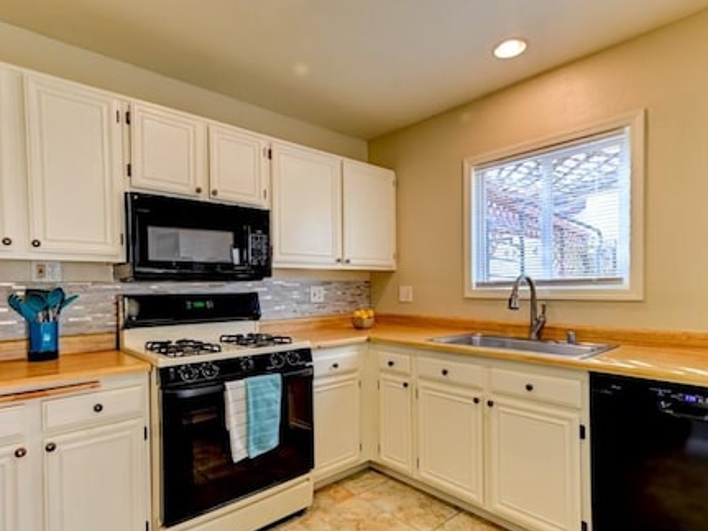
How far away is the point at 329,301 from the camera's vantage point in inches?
131

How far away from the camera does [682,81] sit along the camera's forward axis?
2094 millimetres

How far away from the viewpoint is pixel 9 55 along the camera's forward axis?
2.10 metres

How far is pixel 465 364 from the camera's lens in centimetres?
220

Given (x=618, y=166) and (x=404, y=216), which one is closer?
(x=618, y=166)

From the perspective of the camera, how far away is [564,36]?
7.30 ft

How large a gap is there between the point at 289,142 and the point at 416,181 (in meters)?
0.98

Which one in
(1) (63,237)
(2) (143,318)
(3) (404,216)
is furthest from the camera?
(3) (404,216)

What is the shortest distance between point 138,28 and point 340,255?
5.49 ft

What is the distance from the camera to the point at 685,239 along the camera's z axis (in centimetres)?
206

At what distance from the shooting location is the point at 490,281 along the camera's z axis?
2.86 metres

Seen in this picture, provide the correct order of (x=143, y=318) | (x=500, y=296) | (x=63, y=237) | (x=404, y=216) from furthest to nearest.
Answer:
1. (x=404, y=216)
2. (x=500, y=296)
3. (x=143, y=318)
4. (x=63, y=237)

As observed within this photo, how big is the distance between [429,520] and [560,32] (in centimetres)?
254

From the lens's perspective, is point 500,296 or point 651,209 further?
point 500,296

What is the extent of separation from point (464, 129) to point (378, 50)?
0.94 meters

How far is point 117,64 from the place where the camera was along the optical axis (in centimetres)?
241

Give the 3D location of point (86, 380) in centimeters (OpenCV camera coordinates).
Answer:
(-105, 46, 166)

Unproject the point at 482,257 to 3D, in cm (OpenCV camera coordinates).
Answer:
(86, -4, 291)

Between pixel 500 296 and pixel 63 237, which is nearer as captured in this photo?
pixel 63 237

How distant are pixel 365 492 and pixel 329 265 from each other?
1453mm

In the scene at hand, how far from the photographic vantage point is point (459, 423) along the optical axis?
2.23m

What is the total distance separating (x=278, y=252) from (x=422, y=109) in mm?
1428

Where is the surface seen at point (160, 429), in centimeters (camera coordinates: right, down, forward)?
(-82, 70, 178)
